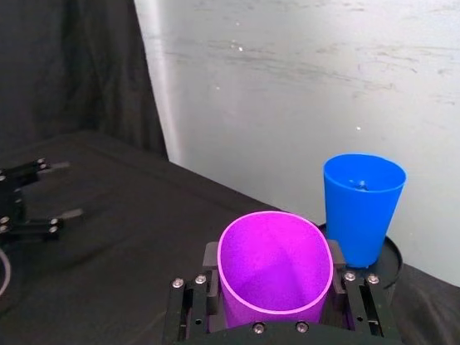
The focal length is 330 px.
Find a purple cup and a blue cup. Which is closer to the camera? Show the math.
Purple cup: at (276, 268), depth ≈ 17.1 cm
Blue cup: at (364, 183), depth ≈ 29.2 cm
Comparison: 17.1 < 29.2
Closer: purple cup
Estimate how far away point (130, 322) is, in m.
0.334
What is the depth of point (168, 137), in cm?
111.5
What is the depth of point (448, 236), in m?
0.655
